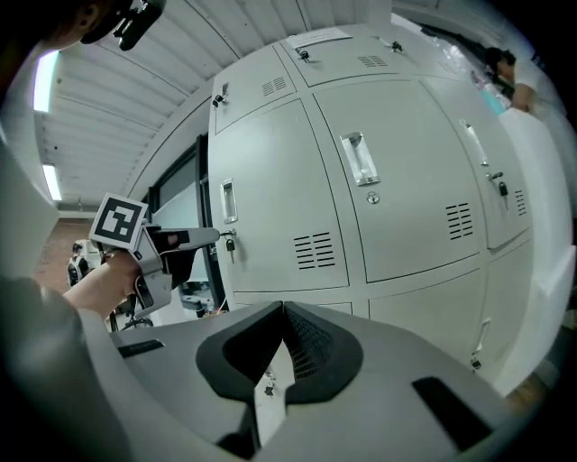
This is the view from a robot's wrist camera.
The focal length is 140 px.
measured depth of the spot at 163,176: 1763mm
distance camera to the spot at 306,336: 74mm
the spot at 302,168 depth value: 245mm
